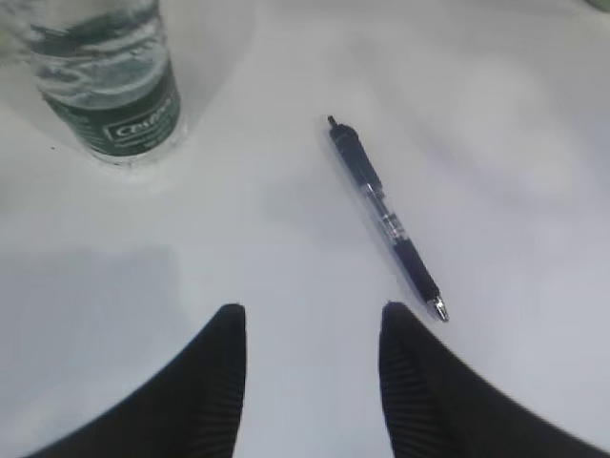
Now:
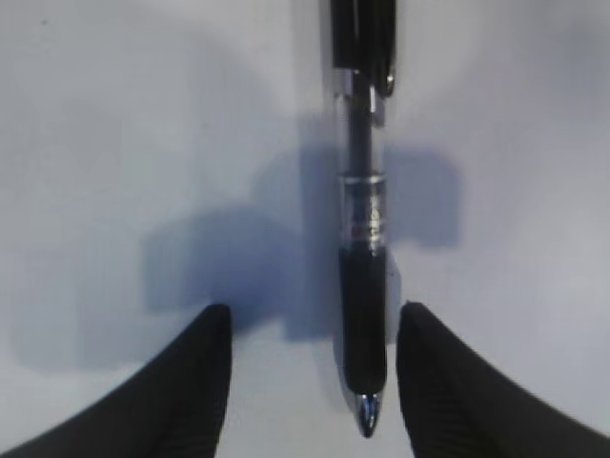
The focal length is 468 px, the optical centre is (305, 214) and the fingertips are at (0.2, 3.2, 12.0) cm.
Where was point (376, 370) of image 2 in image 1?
[432, 286]
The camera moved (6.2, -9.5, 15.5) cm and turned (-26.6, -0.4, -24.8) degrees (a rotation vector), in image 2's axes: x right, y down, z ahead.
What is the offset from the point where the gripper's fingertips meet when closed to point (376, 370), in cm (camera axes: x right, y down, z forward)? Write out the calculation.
Same point in image 1: (432, 286)
Lens distortion: small
With the camera's turn undone = (432, 286) rotated by (26.6, 0.4, 24.8) degrees = (442, 120)
Shift in y = 120 − 370 = -250 px
Pixels from centre = 120 − 214 = -94 px
Depth = (focal length × move down − pixels from centre × move ahead) ÷ shift = (468 × (-9.5) − (-94) × 15.5) ÷ (-250) = (-4446 − (-1457)) ÷ (-250) = -2989 ÷ (-250) = 12.0 cm
Right of the camera = (x − centre x) × depth ÷ focal length = (376 − 305) × 12.0 ÷ 468 = 1.8 cm
Down from the camera = (y − centre y) × depth ÷ focal length = (370 − 214) × 12.0 ÷ 468 = 4.0 cm
Offset = (right, down, depth) − fingertips = (1.8, 4.0, 12.0) − (0.2, 3.2, 12.0) = (1.6, 0.8, 0.0) cm
If I closed now, would that point be between the fingertips? yes
